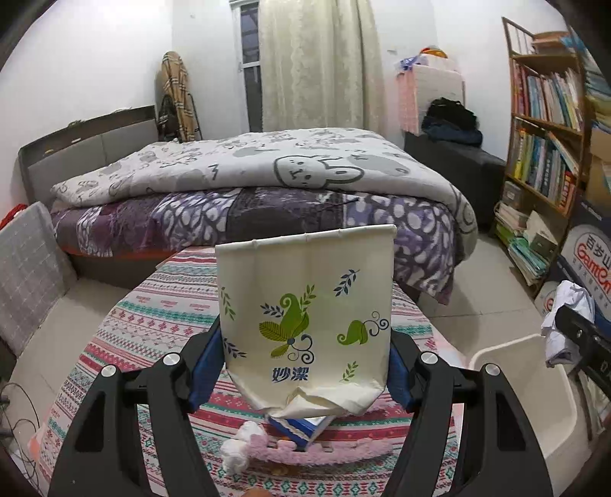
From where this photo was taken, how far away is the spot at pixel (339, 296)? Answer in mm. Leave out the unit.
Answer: 92
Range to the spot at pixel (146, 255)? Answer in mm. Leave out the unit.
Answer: 593
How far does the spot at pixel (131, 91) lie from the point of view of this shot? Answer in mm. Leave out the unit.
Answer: 1394
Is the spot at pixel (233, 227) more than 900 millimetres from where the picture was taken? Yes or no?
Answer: no
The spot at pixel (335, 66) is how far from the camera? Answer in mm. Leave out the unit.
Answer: 1795
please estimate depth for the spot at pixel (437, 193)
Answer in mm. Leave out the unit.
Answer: 466
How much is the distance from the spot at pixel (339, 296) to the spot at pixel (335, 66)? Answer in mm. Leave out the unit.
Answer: 2560
